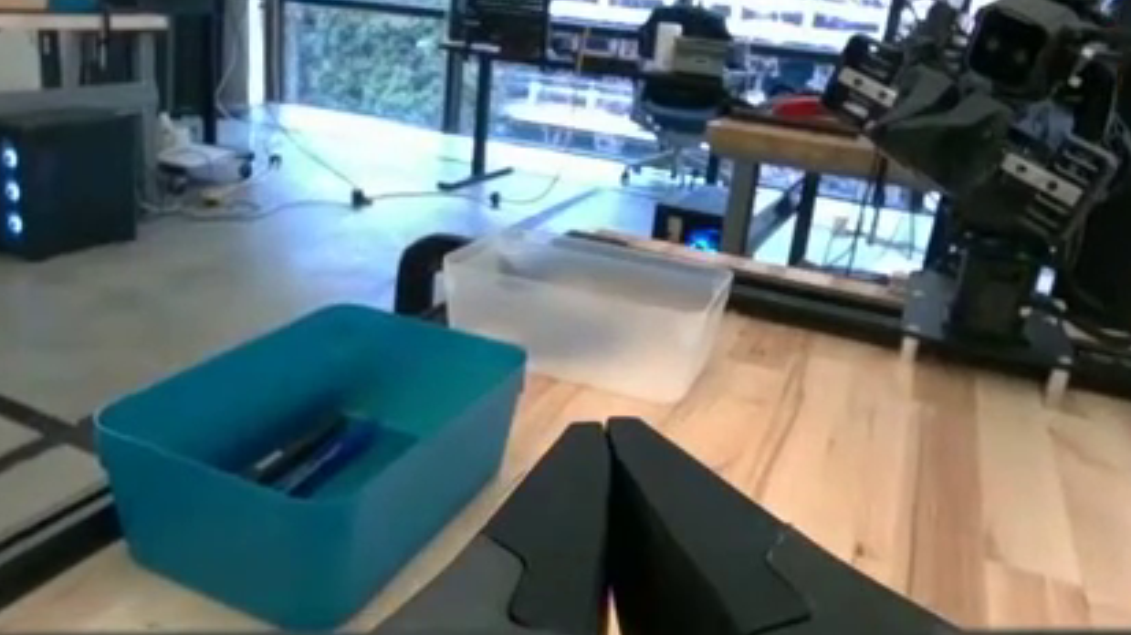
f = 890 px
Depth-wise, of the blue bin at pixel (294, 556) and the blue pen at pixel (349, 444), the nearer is the blue bin.
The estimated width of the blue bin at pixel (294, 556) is 19.0 cm.
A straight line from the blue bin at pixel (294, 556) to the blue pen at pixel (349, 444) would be 16.4 cm long.
